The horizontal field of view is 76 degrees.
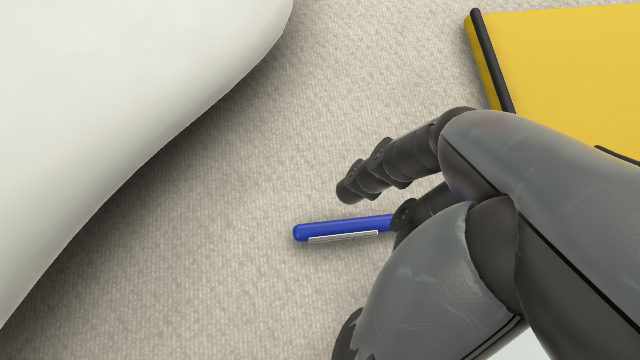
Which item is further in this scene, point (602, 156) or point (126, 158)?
point (126, 158)

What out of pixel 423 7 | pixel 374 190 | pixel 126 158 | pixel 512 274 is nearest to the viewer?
pixel 512 274

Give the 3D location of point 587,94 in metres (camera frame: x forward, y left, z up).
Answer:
(0.339, -0.222, 0.071)

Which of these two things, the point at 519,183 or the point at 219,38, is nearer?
the point at 519,183

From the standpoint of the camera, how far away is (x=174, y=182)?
0.310m

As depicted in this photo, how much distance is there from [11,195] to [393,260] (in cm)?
18.6

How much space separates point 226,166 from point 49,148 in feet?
0.427

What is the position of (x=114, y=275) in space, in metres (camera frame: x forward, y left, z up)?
(0.282, 0.142, -0.066)

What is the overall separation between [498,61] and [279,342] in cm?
28.6

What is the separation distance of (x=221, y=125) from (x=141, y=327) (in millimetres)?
159

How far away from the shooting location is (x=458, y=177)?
0.348ft

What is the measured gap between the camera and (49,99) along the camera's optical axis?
8.19 inches

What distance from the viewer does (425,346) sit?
87mm

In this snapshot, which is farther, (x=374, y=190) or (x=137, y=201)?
(x=137, y=201)

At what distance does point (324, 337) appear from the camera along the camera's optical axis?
10.73 inches

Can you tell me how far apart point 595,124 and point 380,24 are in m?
0.199

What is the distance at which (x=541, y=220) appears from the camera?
71 millimetres

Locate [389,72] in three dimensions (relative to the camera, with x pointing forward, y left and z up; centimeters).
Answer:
(35.6, -6.1, 9.4)

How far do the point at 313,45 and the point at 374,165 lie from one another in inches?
8.84

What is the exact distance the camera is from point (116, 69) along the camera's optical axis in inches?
9.00

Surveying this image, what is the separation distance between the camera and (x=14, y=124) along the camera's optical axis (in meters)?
0.197

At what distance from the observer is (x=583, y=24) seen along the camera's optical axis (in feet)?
1.208

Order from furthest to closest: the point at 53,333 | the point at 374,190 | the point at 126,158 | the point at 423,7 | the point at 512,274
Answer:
the point at 423,7 > the point at 53,333 > the point at 126,158 > the point at 374,190 > the point at 512,274
